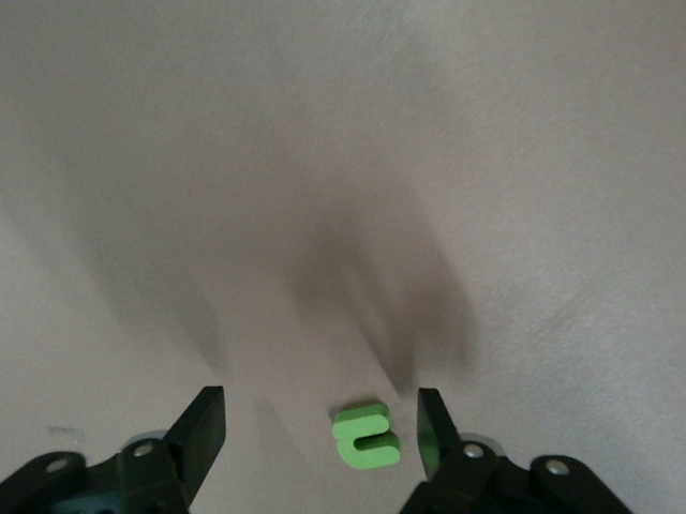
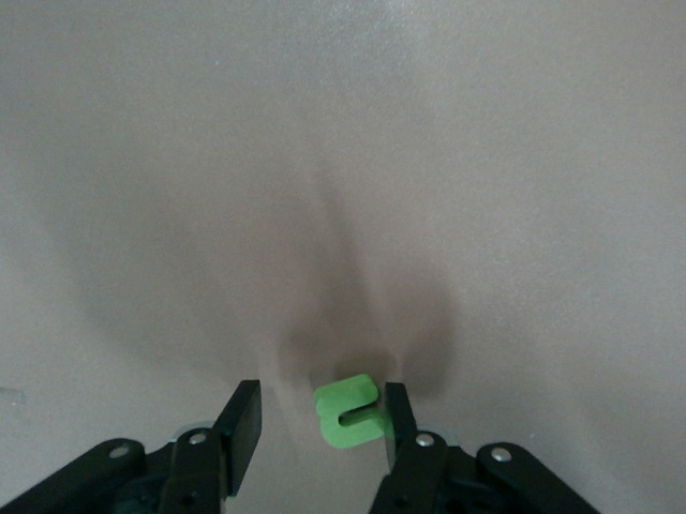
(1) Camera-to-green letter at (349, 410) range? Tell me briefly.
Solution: Looks like 15.6 centimetres.
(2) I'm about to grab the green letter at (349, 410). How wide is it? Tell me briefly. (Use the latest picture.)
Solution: About 2.4 centimetres across.
